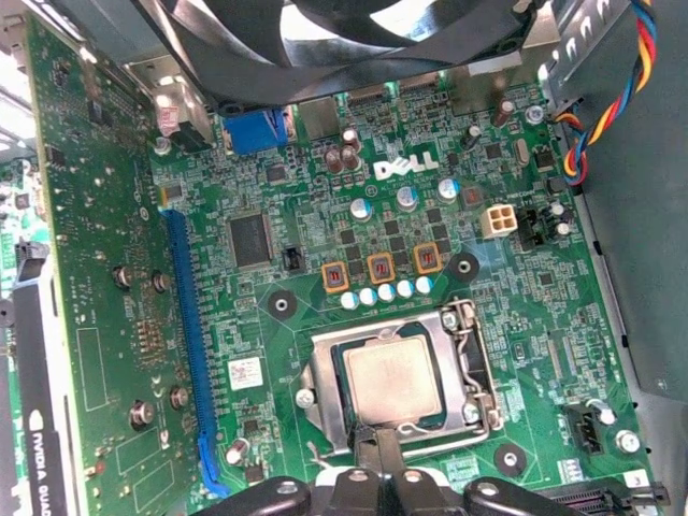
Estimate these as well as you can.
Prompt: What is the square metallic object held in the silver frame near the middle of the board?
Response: A computer processor

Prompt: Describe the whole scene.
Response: The photo looks into an open computer case with a green circuit board covered in small components. A large black fan is at the top, a bundle of colored wires is at the upper right, and another green card stands upright on the left. Dark gripper parts reach in from the bottom edge.

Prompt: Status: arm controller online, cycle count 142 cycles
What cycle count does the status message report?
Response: 142 cycles

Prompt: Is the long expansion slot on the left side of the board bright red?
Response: No, the long slot on the left side of the board is blue.

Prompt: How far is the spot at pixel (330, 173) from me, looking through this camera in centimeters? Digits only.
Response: 17.8

